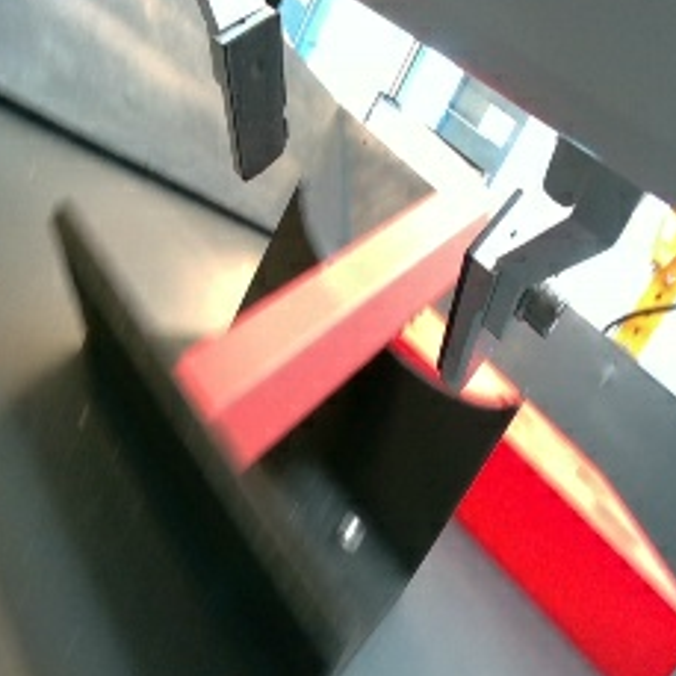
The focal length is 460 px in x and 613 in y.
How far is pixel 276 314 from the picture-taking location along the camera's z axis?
14.2 centimetres

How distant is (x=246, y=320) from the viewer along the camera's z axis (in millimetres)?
138

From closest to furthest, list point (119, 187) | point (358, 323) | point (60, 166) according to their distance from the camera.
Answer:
point (358, 323) < point (60, 166) < point (119, 187)

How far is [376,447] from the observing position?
0.621 feet

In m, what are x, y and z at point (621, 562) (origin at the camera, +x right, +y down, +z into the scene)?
(0.154, 0.091, 0.252)

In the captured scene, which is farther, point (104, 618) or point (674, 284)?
point (674, 284)

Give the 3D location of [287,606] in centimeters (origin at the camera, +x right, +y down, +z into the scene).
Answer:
(-1.1, 4.3, 9.8)

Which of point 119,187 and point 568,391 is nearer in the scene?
point 119,187

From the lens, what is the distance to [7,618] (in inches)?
3.46

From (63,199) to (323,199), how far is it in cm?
40.9

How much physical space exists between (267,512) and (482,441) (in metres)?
0.10

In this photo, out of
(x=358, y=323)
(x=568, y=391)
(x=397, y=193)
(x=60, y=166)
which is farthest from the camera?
(x=397, y=193)

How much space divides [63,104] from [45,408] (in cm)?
22.1

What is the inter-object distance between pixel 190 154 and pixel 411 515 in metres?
0.31

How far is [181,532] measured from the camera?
131mm

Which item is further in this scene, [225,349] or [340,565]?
[340,565]

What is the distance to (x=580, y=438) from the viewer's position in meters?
0.54

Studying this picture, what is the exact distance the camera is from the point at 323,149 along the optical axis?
630mm

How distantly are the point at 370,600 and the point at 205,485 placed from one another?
7.4 centimetres

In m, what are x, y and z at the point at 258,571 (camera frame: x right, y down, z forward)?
(-0.018, 0.039, 0.103)

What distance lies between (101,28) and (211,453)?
0.32 meters

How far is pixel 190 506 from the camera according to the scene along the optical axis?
126 millimetres

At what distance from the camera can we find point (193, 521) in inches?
5.09
